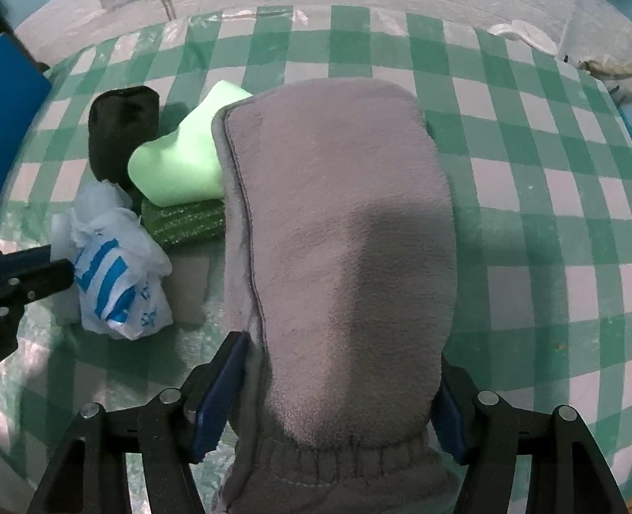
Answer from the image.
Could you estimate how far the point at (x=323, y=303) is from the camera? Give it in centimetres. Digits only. 9.0
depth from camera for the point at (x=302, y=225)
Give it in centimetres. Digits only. 10.5
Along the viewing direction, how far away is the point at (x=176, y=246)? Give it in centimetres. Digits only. 15.3
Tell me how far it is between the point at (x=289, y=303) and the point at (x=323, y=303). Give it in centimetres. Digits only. 1.3
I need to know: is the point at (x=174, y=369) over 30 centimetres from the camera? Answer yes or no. No.
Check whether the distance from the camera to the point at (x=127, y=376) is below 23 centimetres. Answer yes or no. Yes.
